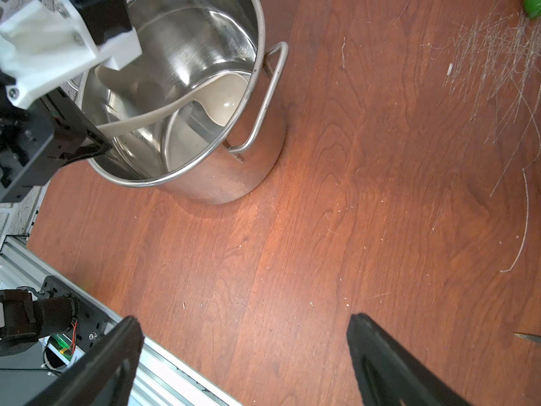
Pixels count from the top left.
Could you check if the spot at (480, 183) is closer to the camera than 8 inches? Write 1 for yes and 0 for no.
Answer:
0
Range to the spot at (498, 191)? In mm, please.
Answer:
301 millimetres, roughly.
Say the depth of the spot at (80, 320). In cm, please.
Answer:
Depth: 39.8 centimetres.
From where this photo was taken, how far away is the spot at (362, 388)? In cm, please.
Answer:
9.7 centimetres or so.
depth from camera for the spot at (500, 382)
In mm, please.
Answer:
It's roughly 274 millimetres from the lens.
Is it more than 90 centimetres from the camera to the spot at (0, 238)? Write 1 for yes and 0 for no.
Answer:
0
